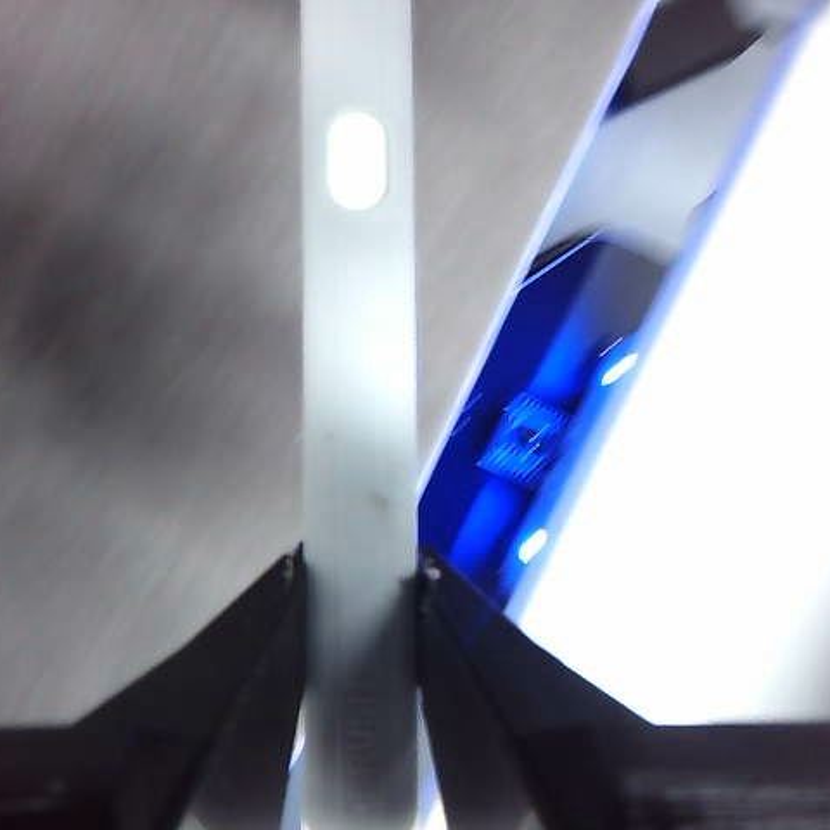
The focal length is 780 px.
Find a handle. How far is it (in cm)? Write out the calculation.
Position in the image: (357, 433)
Edge pixels: (304, 415), (416, 414)
Span in pixels = sqrt((416 - 304)**2 + (415 - 414)**2) = 112 px
Physical span ~ 1.7 cm
Depth = focal length * physical span / span in pixels = 780 * 1.7 / 112 = 11.8 cm
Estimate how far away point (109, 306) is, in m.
0.263
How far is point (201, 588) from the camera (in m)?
0.263
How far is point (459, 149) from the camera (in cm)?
26.7
